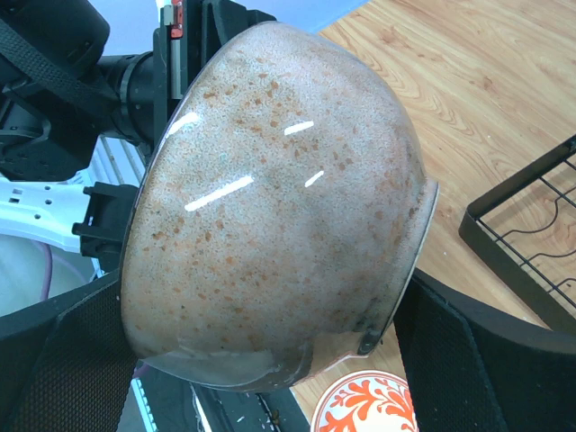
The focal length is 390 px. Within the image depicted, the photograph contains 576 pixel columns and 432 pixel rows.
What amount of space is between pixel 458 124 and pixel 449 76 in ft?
0.312

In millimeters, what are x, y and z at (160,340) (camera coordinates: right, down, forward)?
(-31, 31, 95)

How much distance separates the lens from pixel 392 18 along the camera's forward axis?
672mm

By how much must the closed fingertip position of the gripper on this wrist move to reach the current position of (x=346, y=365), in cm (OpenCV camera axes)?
(7.0, 14.6, 27.5)

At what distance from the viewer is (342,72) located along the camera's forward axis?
0.103 metres

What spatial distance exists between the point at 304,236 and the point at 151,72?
0.175 metres

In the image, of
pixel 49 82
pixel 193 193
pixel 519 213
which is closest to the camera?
pixel 193 193

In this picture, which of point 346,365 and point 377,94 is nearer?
point 377,94

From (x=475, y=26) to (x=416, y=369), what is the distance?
2.195 ft

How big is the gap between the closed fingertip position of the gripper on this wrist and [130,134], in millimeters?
146

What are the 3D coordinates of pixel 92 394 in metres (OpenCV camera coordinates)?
(-0.052, 0.048, 0.102)

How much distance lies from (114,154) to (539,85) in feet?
2.174

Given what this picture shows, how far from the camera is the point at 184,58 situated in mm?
189

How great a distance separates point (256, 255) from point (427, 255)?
41.3 centimetres

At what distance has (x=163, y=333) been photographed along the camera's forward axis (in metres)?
0.094

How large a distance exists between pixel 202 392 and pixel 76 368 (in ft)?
1.269

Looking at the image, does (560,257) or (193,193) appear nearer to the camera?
(193,193)

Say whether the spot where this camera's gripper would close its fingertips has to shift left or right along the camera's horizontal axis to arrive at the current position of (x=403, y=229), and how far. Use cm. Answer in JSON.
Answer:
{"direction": "right", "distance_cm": 3.7}

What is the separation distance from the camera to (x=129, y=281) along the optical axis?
93 millimetres

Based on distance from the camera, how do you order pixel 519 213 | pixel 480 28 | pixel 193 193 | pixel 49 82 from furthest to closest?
pixel 480 28 → pixel 519 213 → pixel 49 82 → pixel 193 193

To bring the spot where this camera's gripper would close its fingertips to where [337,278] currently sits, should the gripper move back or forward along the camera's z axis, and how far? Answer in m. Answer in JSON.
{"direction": "back", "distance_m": 0.053}

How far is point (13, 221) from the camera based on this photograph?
1.227 ft

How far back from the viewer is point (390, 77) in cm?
60.9

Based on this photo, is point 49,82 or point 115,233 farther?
point 115,233

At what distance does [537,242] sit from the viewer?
1.433 ft

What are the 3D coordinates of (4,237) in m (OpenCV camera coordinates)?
(-0.470, 0.035, 0.634)

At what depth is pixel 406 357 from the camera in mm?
128
